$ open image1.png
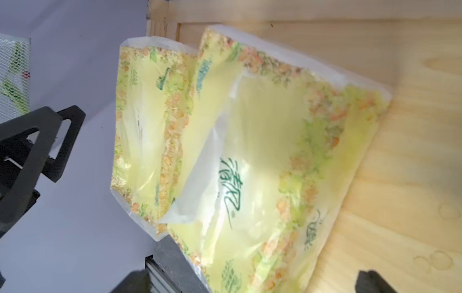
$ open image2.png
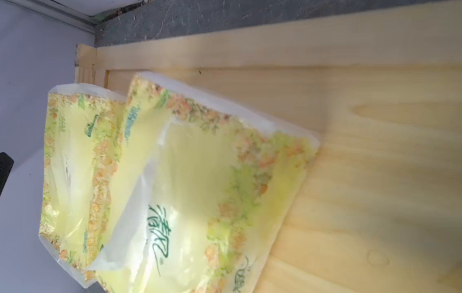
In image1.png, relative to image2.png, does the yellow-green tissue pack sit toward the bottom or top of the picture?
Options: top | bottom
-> top
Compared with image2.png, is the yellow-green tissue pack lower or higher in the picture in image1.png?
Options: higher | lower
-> higher
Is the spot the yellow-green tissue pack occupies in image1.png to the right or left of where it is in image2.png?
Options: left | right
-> right
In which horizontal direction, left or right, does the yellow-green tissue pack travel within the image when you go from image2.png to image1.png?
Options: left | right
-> right
